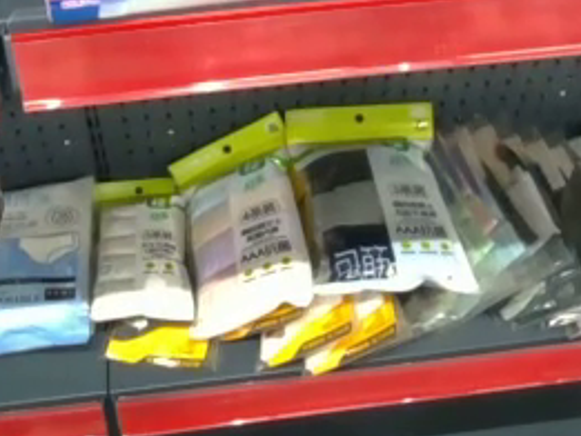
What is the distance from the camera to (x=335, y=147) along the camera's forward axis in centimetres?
73.5

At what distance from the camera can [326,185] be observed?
707mm

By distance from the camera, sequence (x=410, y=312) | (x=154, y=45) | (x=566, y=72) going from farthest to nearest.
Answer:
(x=566, y=72) → (x=410, y=312) → (x=154, y=45)

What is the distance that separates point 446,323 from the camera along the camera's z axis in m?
0.693

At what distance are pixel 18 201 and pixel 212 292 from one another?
238 mm

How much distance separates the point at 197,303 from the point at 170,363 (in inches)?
2.48

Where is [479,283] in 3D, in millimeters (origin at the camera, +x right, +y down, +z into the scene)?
(167, 60, 670)

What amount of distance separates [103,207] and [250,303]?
21.5 cm

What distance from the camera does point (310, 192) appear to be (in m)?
0.710

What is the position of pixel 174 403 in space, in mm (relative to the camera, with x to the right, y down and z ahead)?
(-109, 175, 673)

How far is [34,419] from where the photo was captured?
2.176 feet

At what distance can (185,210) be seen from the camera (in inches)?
30.53

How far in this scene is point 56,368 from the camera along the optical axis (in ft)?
2.237

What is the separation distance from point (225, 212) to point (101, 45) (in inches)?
14.97

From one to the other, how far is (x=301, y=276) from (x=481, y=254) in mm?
174

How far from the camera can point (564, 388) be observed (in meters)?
1.077

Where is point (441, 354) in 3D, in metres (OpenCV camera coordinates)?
(0.136, 0.126, 0.677)

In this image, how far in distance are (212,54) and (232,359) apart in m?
0.387

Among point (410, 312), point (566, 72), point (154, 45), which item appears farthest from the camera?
point (566, 72)

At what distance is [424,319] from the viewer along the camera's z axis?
0.663 meters

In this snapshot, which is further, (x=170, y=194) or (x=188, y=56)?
(x=170, y=194)

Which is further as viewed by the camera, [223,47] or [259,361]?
[259,361]

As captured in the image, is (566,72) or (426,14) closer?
(426,14)
